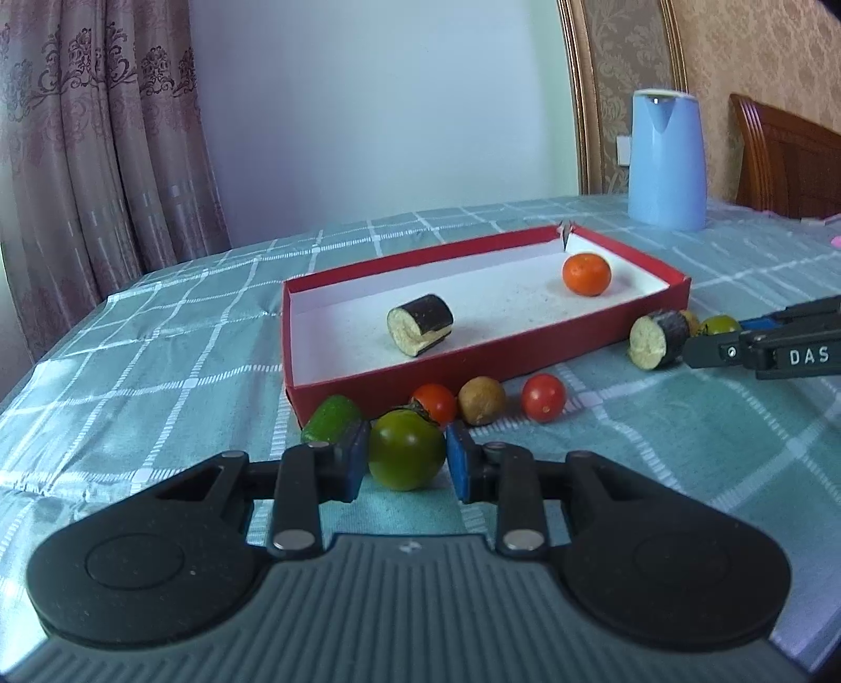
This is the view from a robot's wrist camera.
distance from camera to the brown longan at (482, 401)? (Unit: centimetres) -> Depth: 20.0 cm.
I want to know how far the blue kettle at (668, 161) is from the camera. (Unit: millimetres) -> I'd estimate 479 mm.
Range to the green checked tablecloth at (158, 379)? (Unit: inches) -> About 11.4 in from the camera.
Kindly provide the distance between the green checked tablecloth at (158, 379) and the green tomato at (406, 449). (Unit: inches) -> My estimate is 10.2 in.
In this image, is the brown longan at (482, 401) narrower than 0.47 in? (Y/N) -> N
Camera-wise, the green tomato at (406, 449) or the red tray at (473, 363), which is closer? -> It's the green tomato.
